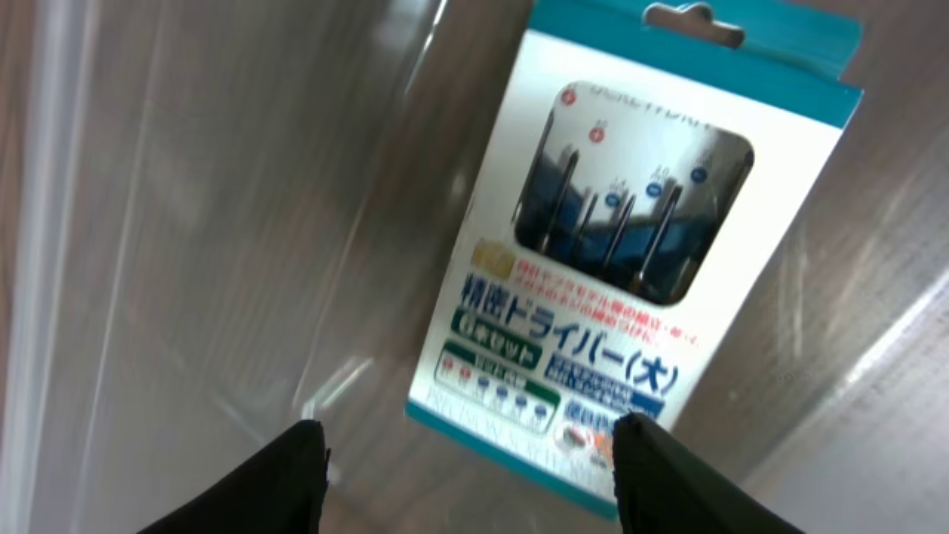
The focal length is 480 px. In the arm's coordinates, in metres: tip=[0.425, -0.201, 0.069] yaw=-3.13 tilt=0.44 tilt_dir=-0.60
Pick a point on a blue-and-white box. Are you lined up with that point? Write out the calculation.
Blue-and-white box: at (638, 254)
Spot straight below the gripper: (528, 363)
Error right in the picture ≈ 0.026 m
Error up in the picture ≈ 0.032 m
Picture right, in the arm's axes = (cos(yaw), sin(yaw)) = (cos(-3.13), sin(-3.13)) = (-1.000, -0.012)
Picture up, in the arm's axes = (-sin(yaw), cos(yaw)) = (0.012, -1.000)
Move = error right × picture right + error up × picture up = 0.026 × (-1.000, -0.012) + 0.032 × (0.012, -1.000) = (-0.026, -0.032) m
Target = tip + move = (0.425, -0.201) + (-0.026, -0.032) = (0.399, -0.233) m
Distance to move = √((-0.026)² + (-0.032)²) = 0.041 m
Lined up (within 0.02 m)? 0.041 ≥ 0.02, so no
